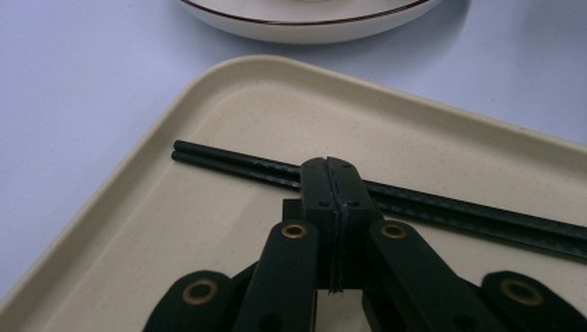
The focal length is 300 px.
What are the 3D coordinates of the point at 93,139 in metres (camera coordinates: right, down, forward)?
(-0.090, -0.012, 0.135)

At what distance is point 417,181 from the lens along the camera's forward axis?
0.11 m

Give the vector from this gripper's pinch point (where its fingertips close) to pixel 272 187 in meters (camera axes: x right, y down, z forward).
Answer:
(-0.018, 0.001, 0.002)

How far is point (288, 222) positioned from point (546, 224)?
91 mm

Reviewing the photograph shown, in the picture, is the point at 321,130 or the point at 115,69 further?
the point at 115,69

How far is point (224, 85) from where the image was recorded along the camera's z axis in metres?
0.14

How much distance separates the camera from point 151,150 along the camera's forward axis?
0.12m

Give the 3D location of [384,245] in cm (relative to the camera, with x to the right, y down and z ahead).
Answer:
(1.9, 1.6, 6.2)

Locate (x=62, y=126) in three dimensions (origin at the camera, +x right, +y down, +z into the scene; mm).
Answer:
(-108, -19, 139)

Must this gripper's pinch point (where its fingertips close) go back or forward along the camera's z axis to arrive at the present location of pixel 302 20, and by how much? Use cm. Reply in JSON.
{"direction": "forward", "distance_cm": 4.0}

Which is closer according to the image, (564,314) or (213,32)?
(564,314)

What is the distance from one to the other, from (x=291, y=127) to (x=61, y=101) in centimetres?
11.6

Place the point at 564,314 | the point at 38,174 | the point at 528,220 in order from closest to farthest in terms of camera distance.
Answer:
the point at 564,314 < the point at 528,220 < the point at 38,174

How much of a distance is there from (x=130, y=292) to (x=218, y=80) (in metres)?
0.09

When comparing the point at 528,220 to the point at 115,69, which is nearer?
the point at 528,220

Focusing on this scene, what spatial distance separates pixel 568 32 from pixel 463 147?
94 mm

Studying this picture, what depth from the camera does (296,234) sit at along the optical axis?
67mm

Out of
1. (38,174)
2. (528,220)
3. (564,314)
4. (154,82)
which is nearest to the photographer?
(564,314)

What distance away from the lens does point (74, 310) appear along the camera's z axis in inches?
3.88

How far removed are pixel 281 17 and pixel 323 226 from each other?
125 mm

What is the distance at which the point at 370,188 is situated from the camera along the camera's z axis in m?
0.10

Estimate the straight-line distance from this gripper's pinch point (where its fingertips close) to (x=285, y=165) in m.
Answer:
0.01

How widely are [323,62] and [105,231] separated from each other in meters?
0.12

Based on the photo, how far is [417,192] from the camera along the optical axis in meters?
0.10

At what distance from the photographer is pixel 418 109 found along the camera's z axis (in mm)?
121

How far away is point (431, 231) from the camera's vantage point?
0.317 feet

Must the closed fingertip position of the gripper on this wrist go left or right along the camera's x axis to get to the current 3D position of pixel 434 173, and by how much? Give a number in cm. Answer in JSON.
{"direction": "right", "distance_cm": 4.4}
